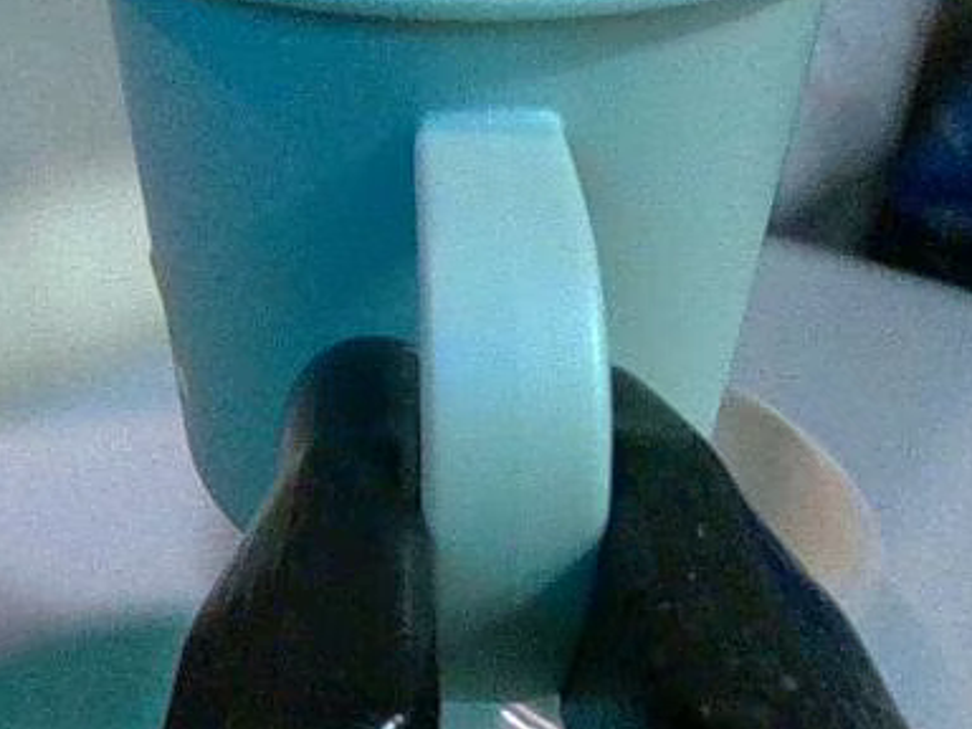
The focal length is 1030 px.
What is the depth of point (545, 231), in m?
0.076
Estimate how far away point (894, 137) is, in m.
0.736
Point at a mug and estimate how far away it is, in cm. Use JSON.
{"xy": [464, 59], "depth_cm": 8.7}
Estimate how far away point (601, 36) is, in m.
0.087
